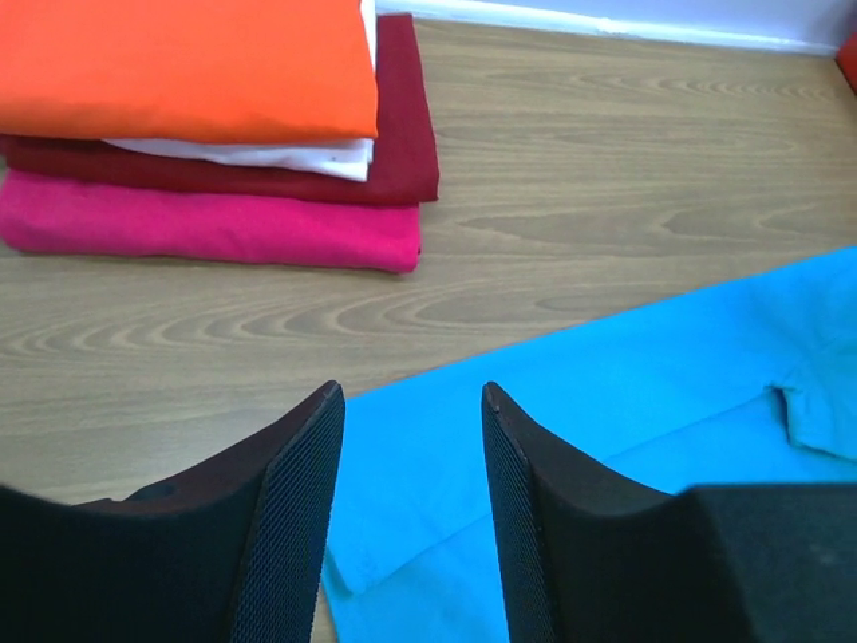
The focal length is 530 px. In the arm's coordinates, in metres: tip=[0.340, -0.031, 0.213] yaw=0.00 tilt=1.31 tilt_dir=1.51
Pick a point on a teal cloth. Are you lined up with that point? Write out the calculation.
Teal cloth: pixel (725, 382)
Going straight down, the gripper lands at: (356, 486)
Gap right in the picture ≈ 0.284 m
Gap up in the picture ≈ 0.087 m
Picture right, in the arm's axes = (cos(yaw), sin(yaw)) = (cos(0.00), sin(0.00)) = (1.000, 0.000)
Picture up, in the arm's axes = (-sin(yaw), cos(yaw)) = (0.000, 1.000)
Move = gap right * picture right + gap up * picture up = 0.284 * (1.000, 0.000) + 0.087 * (0.000, 1.000) = (0.284, 0.087) m
New position = tip + move = (0.340, -0.031) + (0.284, 0.087) = (0.624, 0.056) m
Distance to move = sqrt(0.284^2 + 0.087^2) = 0.297 m
Lined up (within 0.02 m)? 0.297 >= 0.02, so no
